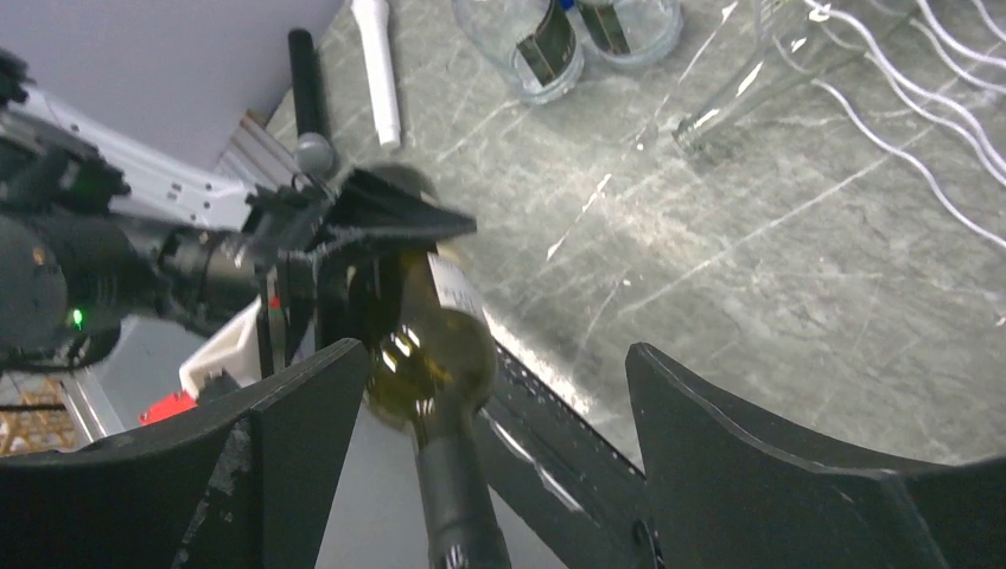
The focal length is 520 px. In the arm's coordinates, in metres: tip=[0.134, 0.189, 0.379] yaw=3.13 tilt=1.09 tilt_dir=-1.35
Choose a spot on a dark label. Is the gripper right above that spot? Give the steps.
Dark label: at (546, 48)
Spot straight below the gripper: (673, 363)
Offset right in the picture ≈ -0.093 m
Offset up in the picture ≈ 0.305 m
Picture right, in the arm's axes = (cos(yaw), sin(yaw)) = (cos(3.13), sin(3.13)) = (-1.000, 0.012)
Picture up, in the arm's axes = (-sin(yaw), cos(yaw)) = (-0.012, -1.000)
Move = offset right × picture right + offset up × picture up = -0.093 × (-1.000, 0.012) + 0.305 × (-0.012, -1.000) = (0.089, -0.306) m
Target = tip + move = (0.134, 0.189) + (0.089, -0.306) = (0.223, -0.117) m
Distance to move = √(0.089² + (-0.306)²) = 0.319 m
Lined up (within 0.02 m)? 0.319 ≥ 0.02, so no
